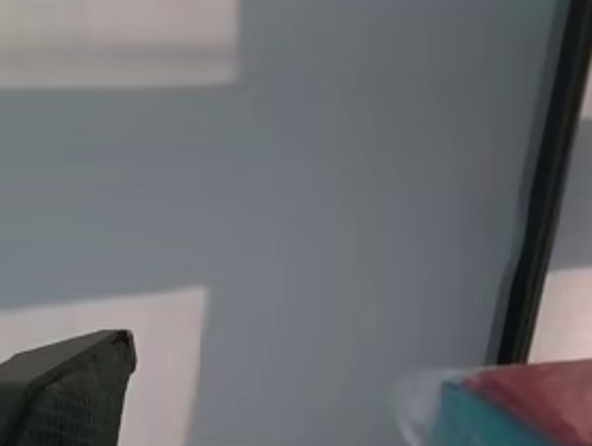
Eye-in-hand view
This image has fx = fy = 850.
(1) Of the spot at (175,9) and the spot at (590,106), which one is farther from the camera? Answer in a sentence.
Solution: The spot at (590,106) is deeper.
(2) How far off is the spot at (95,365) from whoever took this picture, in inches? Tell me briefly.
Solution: About 4 in from the camera.
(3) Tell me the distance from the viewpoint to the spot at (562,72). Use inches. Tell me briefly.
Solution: Approximately 37 in.
